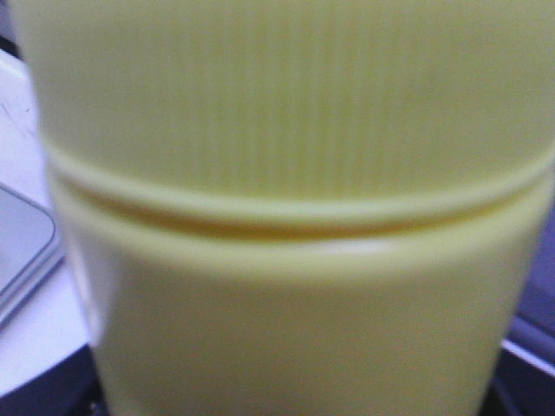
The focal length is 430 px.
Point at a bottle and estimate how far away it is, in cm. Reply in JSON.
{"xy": [301, 190], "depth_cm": 5.7}
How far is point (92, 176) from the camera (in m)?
0.065
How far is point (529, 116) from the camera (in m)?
0.069
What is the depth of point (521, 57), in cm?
5.8
